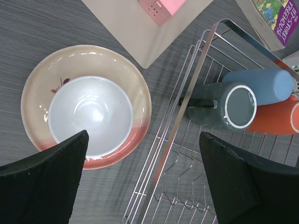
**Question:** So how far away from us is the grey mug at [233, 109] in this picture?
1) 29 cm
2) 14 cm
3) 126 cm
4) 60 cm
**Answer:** 1) 29 cm

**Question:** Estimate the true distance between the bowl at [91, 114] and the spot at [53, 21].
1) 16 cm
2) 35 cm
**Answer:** 1) 16 cm

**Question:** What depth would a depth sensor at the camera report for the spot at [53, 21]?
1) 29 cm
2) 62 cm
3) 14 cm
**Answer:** 1) 29 cm

